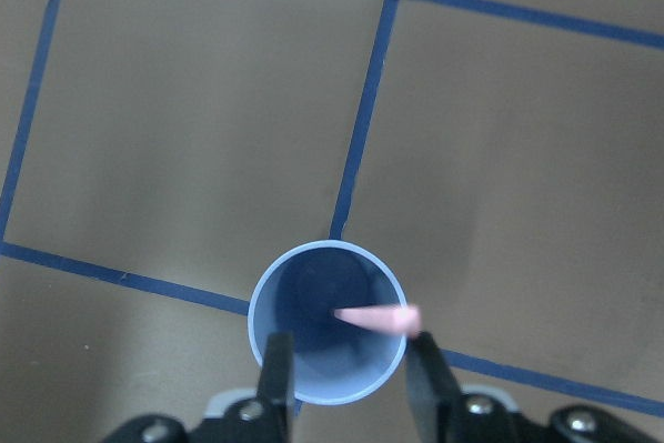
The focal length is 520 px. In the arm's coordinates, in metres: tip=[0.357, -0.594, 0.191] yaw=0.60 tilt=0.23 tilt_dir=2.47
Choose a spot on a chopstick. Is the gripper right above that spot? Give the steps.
Chopstick: pixel (382, 320)
Spot straight below the gripper: (350, 292)
Error right in the image ≈ 0.018 m
Error up in the image ≈ -0.010 m
Image right, in the arm's axes = (cos(yaw), sin(yaw)) = (cos(0.60), sin(0.60)) = (0.825, 0.565)
Image up, in the arm's axes = (-sin(yaw), cos(yaw)) = (-0.565, 0.825)
Move = error right * image right + error up * image up = 0.018 * (0.825, 0.565) + (-0.010) * (-0.565, 0.825) = (0.020, 0.002) m
New position = tip + move = (0.357, -0.594) + (0.020, 0.002) = (0.377, -0.592) m
Distance to move = sqrt(0.020^2 + 0.002^2) = 0.02010 m
Lined up (within 0.02 m)? 0.02010 >= 0.02, so no
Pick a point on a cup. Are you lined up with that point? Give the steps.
Cup: pixel (310, 348)
Spot straight below the gripper: (350, 292)
Error right in the image ≈ -0.026 m
Error up in the image ≈ -0.029 m
Image right, in the arm's axes = (cos(yaw), sin(yaw)) = (cos(0.60), sin(0.60)) = (0.825, 0.565)
Image up, in the arm's axes = (-sin(yaw), cos(yaw)) = (-0.565, 0.825)
Move = error right * image right + error up * image up = -0.026 * (0.825, 0.565) + (-0.029) * (-0.565, 0.825) = (-0.005, -0.039) m
New position = tip + move = (0.357, -0.594) + (-0.005, -0.039) = (0.352, -0.633) m
Distance to move = sqrt((-0.005)^2 + (-0.039)^2) = 0.039 m
Lined up (within 0.02 m)? 0.039 >= 0.02, so no
